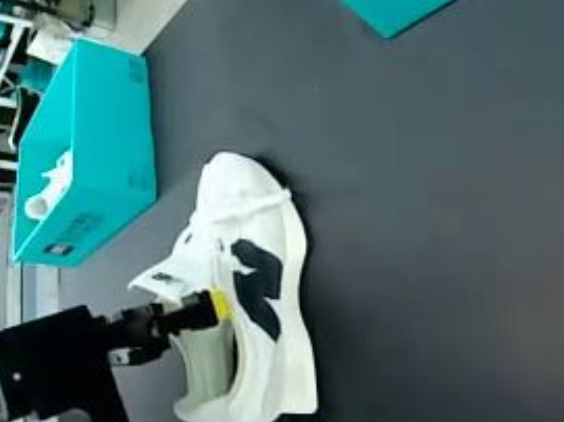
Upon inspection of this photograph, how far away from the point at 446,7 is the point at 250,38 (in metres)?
0.271

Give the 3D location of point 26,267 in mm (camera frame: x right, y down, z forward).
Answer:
(-843, 172, 1263)

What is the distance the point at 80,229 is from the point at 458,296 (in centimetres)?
61.0

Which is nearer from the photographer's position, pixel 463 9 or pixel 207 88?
pixel 463 9

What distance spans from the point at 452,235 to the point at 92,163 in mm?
483

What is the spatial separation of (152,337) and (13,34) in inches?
145.36

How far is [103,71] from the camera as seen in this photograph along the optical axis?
66.4 centimetres

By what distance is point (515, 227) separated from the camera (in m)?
0.290

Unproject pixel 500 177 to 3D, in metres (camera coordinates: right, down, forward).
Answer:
(0.168, -0.030, 0.303)

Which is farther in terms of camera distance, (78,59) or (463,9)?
(78,59)

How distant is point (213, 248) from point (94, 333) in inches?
5.82

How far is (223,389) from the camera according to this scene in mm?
359

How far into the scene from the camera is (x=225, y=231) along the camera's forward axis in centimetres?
40.0

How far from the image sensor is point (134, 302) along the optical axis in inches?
25.48

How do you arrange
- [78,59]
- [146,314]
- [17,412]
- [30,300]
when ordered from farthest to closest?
[30,300], [78,59], [146,314], [17,412]

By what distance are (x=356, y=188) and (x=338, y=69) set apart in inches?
4.99

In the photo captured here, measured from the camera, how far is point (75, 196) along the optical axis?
579 millimetres

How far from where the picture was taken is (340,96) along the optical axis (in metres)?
0.426

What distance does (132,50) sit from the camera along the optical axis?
2.763 m

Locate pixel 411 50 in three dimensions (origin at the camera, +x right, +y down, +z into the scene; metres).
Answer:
(0.124, -0.147, 0.373)

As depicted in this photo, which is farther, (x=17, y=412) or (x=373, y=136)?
(x=373, y=136)

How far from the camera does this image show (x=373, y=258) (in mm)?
372

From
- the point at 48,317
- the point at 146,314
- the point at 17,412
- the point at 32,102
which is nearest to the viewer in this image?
the point at 17,412
